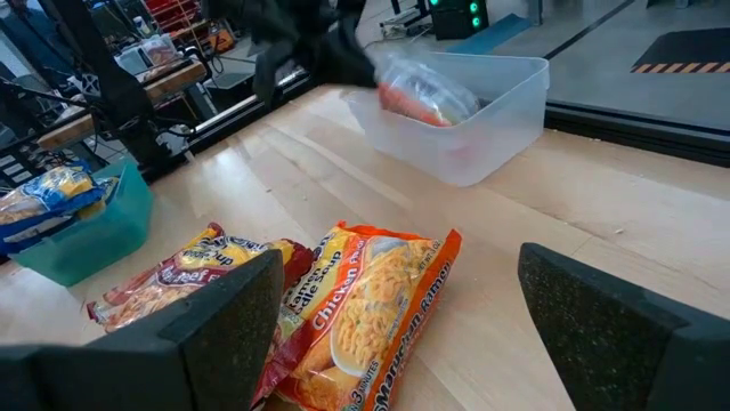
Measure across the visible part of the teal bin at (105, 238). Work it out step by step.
True size: about 18.1 cm
Opposite edges: (48, 277), (145, 182)
Apparent size = sqrt((145 - 48)^2 + (277 - 182)^2) = 136 px
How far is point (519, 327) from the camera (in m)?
0.215
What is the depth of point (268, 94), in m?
0.340
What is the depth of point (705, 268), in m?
0.202
